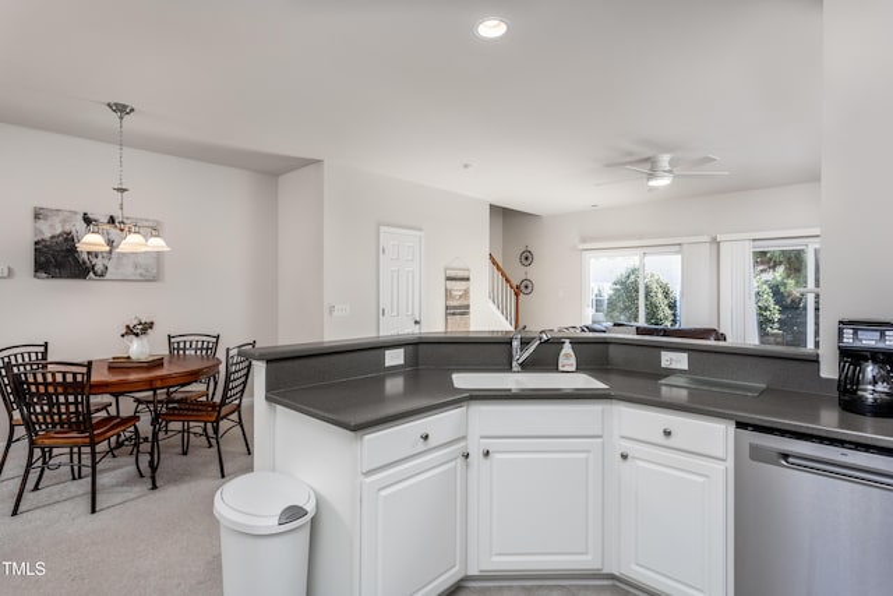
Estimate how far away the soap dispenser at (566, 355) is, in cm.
251.4
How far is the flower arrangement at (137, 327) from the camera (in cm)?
364.6
